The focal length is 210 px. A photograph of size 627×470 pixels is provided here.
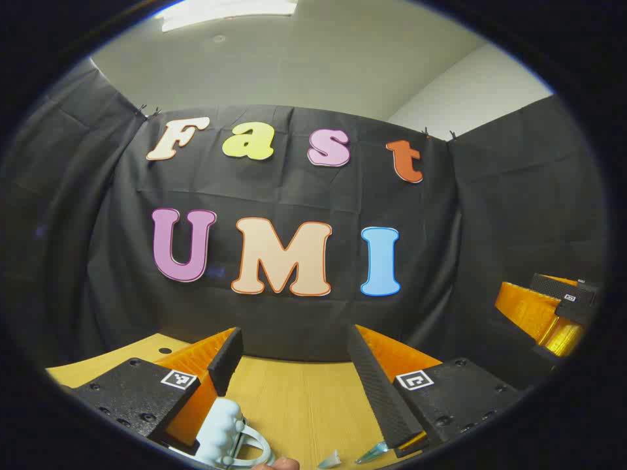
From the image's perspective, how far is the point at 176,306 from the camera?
2.058 ft

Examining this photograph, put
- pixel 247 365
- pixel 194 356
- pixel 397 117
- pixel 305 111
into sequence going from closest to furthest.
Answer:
pixel 194 356
pixel 247 365
pixel 305 111
pixel 397 117

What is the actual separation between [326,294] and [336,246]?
0.615ft

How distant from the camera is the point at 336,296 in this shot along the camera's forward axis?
2.251 ft

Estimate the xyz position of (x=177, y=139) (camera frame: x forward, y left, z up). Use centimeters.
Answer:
(69.2, 59.4, 49.3)

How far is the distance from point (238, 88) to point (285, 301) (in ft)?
8.15

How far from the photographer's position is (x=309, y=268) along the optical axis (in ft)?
2.24

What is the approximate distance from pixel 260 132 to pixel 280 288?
679 millimetres

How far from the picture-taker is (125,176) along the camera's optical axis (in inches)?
24.91

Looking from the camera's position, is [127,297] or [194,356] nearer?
[194,356]

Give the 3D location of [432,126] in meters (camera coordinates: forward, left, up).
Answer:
(1.363, -1.053, 1.067)

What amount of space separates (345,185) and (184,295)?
2.478ft

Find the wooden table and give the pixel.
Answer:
[298,405]

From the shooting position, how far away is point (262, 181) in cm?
70.1

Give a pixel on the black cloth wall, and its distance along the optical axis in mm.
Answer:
(285, 196), 705 mm

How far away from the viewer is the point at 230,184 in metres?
0.69

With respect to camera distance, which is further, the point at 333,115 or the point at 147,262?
the point at 333,115

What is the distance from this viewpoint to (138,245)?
0.63 meters

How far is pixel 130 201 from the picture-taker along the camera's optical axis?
0.64 meters
